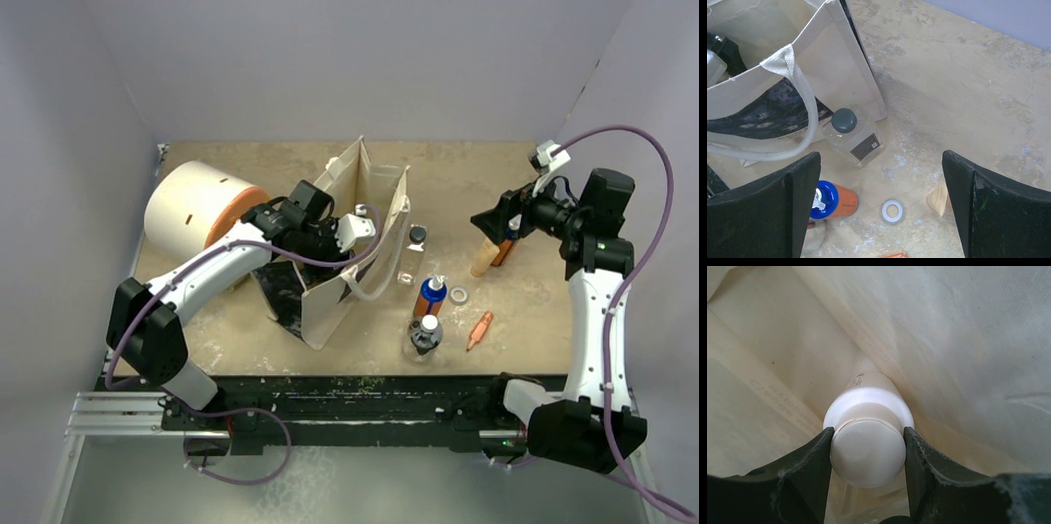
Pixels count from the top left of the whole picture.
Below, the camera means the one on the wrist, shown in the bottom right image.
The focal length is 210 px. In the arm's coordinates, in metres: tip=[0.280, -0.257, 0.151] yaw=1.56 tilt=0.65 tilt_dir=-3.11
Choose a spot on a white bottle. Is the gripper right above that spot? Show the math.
White bottle: pixel (867, 455)
Going straight down, the gripper lands at: (870, 431)
Error right in the image ≈ 0.001 m
Error up in the image ≈ -0.005 m
Image right, in the arm's axes = (cos(yaw), sin(yaw)) = (cos(1.56), sin(1.56)) = (0.011, 1.000)
Image up, in the arm's axes = (-sin(yaw), cos(yaw)) = (-1.000, 0.011)
Move = error right × image right + error up × image up = 0.001 × (0.011, 1.000) + (-0.005) × (-1.000, 0.011) = (0.005, 0.001) m
Goal = tip + move = (0.280, -0.257) + (0.005, 0.001) = (0.285, -0.256) m
Distance to move = √(0.005² + 0.001²) = 0.005 m
Lined up (within 0.02 m)? 0.005 < 0.02, so yes
